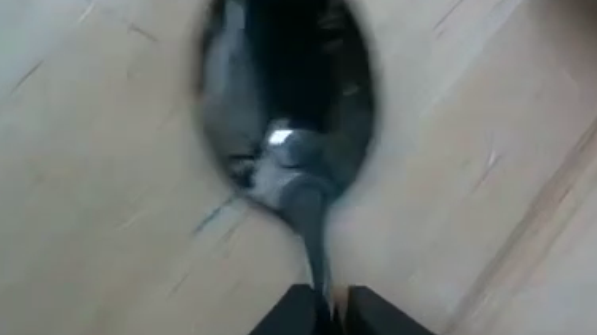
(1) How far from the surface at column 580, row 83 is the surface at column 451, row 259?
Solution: I'd say 4.9 cm.
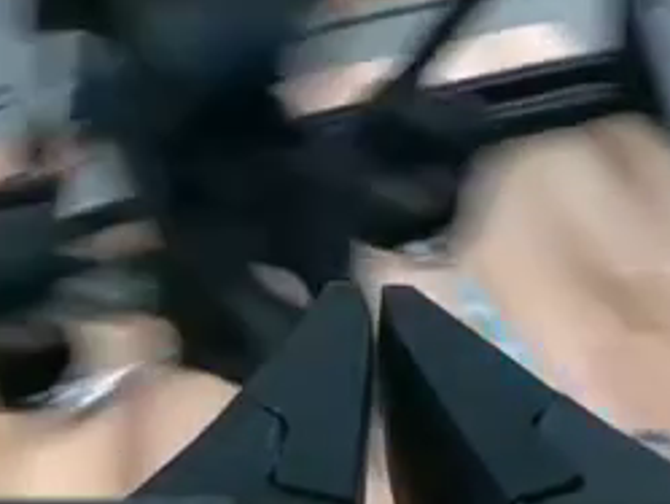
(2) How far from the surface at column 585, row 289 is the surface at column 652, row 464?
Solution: I'd say 48.4 cm.
